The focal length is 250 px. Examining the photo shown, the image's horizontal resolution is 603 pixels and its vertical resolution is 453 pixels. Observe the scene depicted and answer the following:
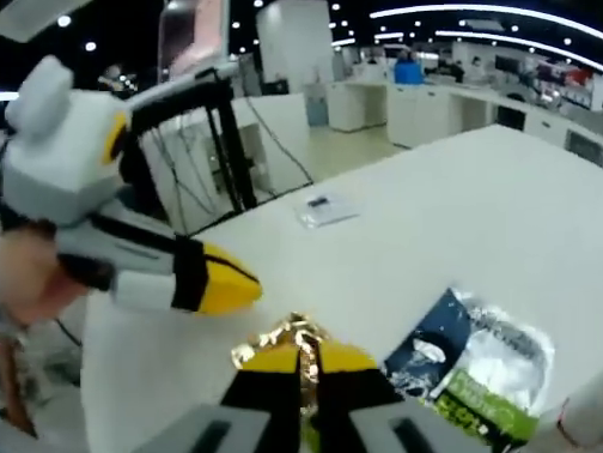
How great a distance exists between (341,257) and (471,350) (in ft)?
0.448

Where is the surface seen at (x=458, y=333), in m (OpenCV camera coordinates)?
(0.105, 0.071, 0.133)

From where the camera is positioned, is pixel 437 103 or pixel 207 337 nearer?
pixel 207 337

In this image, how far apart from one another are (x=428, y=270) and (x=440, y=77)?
4.575m

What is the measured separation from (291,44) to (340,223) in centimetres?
425.3

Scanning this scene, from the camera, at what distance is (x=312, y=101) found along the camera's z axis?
12.273ft

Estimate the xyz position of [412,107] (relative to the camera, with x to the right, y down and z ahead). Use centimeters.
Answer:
(113.9, -125.4, 222.4)

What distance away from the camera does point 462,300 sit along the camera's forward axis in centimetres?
15.5

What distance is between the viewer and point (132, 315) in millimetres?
191

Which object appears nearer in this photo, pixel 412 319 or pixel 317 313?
pixel 412 319

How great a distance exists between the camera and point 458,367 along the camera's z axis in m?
0.113

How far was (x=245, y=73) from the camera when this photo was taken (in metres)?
3.899

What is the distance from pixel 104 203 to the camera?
0.405 feet

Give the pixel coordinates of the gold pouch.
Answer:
(292, 340)

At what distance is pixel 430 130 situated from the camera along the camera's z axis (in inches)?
85.25

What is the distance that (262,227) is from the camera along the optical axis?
0.926 feet

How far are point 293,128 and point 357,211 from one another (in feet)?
6.130

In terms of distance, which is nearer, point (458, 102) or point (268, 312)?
point (268, 312)

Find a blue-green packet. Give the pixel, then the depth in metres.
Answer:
(471, 367), 0.110 metres
